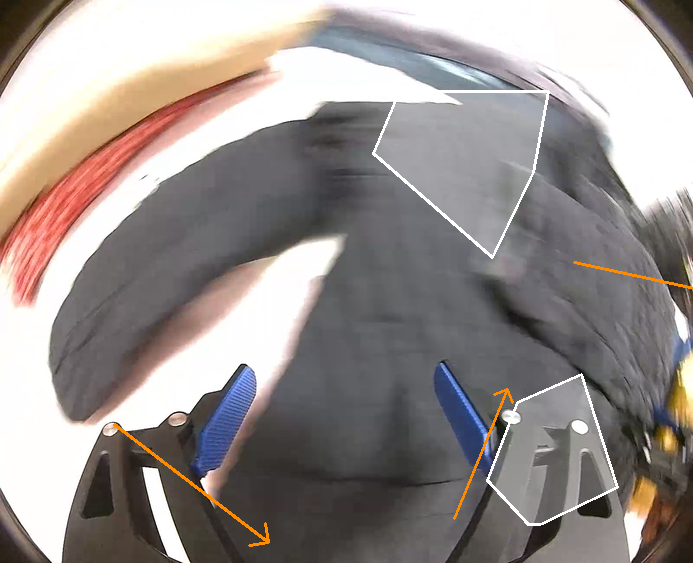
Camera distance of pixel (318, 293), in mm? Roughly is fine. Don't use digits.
one hundred seventy-seven millimetres
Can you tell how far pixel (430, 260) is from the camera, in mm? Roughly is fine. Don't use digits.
one hundred eighty-two millimetres
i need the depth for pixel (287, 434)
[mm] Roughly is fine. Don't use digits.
one hundred forty-three millimetres
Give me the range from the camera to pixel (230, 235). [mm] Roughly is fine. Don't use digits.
one hundred seventy-three millimetres
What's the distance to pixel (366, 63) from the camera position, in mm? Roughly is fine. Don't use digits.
three hundred five millimetres
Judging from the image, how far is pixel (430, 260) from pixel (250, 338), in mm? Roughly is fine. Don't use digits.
one hundred thirty-five millimetres
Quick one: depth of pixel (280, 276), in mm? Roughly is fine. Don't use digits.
one hundred seventy-nine millimetres
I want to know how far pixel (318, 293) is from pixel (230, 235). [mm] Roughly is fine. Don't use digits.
seventy-six millimetres
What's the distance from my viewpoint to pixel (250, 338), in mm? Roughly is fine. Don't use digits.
one hundred sixty-four millimetres
